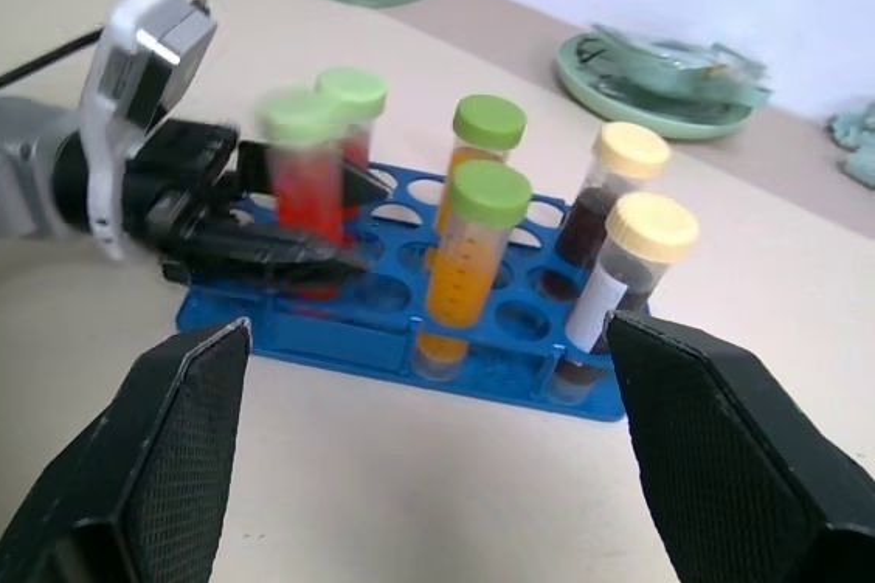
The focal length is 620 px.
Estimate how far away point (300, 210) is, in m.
0.270
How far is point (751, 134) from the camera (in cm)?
57.9
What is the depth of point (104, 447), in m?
0.064
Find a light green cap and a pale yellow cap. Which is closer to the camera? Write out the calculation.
Light green cap: at (359, 92), depth: about 28.7 cm
Pale yellow cap: at (649, 227), depth: about 24.2 cm
Comparison: 24.2 < 28.7
Answer: pale yellow cap
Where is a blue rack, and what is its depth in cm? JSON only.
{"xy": [359, 332], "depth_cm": 29.2}
